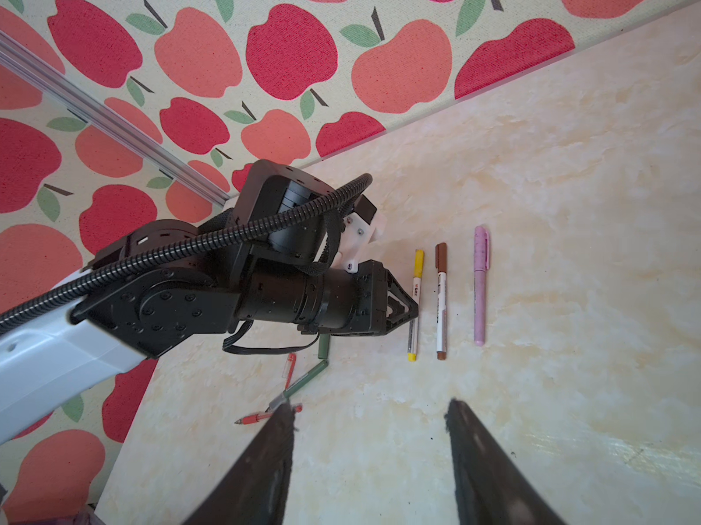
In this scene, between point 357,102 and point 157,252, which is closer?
point 157,252

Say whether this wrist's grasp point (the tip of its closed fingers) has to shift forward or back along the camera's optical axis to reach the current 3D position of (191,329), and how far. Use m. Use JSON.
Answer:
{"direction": "forward", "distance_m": 0.112}

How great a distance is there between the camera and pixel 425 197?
1.473 ft

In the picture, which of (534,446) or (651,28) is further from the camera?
(651,28)

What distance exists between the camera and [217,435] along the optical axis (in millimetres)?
507

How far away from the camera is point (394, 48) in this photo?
48.4cm

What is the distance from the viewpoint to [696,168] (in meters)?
0.258

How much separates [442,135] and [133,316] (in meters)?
0.473

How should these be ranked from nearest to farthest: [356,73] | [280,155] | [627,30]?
[627,30], [356,73], [280,155]

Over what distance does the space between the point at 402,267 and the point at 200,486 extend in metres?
0.443

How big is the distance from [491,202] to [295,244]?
0.923 feet

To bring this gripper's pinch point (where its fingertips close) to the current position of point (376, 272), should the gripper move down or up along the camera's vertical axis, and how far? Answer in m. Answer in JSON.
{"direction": "up", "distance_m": 0.038}

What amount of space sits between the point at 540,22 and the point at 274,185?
48.1 cm

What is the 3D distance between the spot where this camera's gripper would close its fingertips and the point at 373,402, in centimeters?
29.3

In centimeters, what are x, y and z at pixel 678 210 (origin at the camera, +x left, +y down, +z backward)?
(-31.1, -4.6, -25.4)

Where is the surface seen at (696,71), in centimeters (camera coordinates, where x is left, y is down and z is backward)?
(-38.2, -19.7, -28.9)

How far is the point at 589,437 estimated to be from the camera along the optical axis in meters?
0.237

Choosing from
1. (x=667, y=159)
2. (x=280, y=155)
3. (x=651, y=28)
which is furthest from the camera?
(x=280, y=155)

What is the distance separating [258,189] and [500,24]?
0.465 meters

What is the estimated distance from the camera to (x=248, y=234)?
195 mm

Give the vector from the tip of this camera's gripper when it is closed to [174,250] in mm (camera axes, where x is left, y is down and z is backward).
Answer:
(115, -54, -96)

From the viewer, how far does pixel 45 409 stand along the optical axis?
198mm

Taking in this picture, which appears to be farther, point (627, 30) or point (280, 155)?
point (280, 155)

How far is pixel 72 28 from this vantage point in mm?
580

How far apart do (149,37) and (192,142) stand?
244mm

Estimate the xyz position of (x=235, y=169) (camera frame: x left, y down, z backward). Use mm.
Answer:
(319, -247, -843)

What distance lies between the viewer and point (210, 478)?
47.8 centimetres
